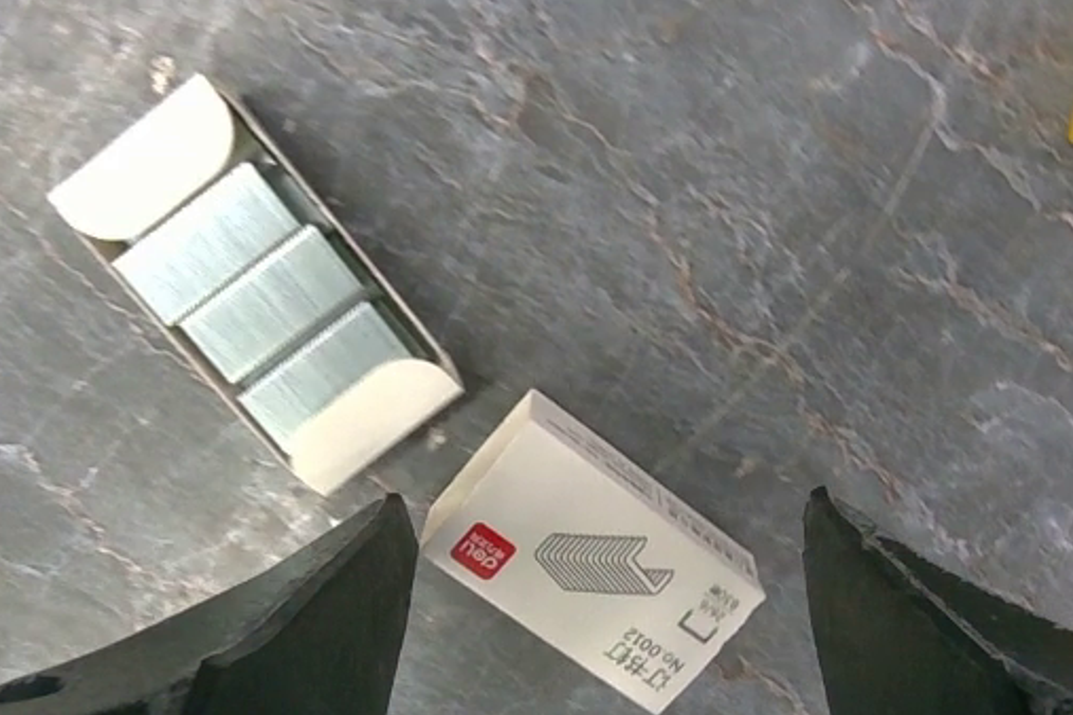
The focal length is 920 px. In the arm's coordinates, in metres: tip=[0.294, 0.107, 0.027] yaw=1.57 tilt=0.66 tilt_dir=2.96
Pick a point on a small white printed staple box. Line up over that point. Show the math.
Small white printed staple box: pixel (555, 532)
Going straight down, the gripper lands at: (605, 516)
Offset right in the image ≈ -0.008 m
Offset up in the image ≈ -0.001 m
Image right, in the arm's axes = (cos(yaw), sin(yaw)) = (cos(1.57), sin(1.57)) = (0.001, 1.000)
Image up, in the arm's axes = (-sin(yaw), cos(yaw)) = (-1.000, 0.001)
Move = offset right * image right + offset up * image up = -0.008 * (0.001, 1.000) + (-0.001) * (-1.000, 0.001) = (0.001, -0.008) m
Goal = tip + move = (0.294, 0.107) + (0.001, -0.008) = (0.295, 0.099) m
Distance to move = sqrt(0.001^2 + (-0.008)^2) = 0.008 m
Lined up to begin with (within 0.02 m)? 0.008 < 0.02, so yes
